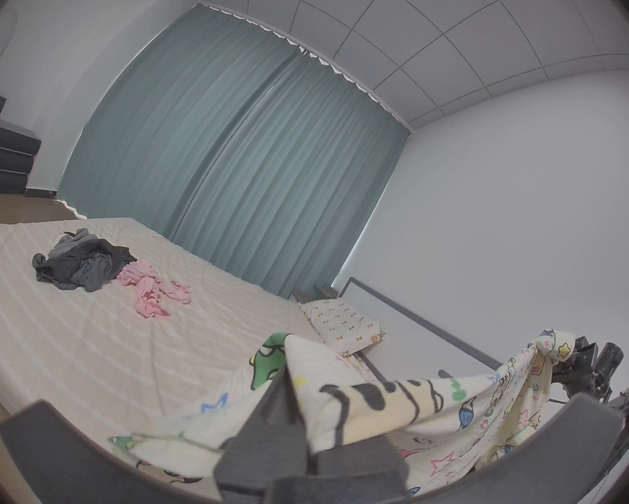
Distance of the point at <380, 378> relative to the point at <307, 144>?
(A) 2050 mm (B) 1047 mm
(A) 2050 mm
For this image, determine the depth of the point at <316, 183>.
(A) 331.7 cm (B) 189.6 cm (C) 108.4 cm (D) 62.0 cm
(B) 189.6 cm
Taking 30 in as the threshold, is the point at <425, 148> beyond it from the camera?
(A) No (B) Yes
(B) Yes
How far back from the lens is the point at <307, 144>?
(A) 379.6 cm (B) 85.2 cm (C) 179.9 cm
(C) 179.9 cm
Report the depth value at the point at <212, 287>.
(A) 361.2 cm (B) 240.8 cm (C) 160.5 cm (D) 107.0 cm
(D) 107.0 cm
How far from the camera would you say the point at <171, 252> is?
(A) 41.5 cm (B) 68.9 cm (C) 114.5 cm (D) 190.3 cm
(C) 114.5 cm
